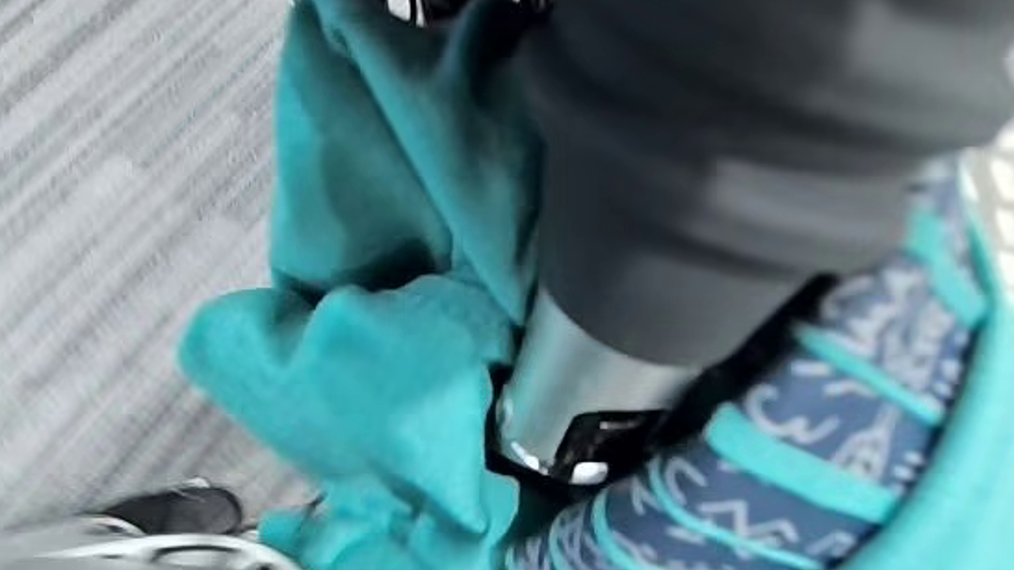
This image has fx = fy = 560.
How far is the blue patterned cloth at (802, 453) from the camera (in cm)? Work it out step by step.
Actual size ≈ 2.9 cm
Endpoints: (744, 389), (873, 530)
Size in the image = sqrt((873 - 744)^2 + (530 - 389)^2) = 191 px
Depth = focal length * actual size / size in the image = 560 * 2.9 / 191 = 8.5 cm
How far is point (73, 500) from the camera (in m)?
0.537
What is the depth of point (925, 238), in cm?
8.0
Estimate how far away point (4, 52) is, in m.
0.634
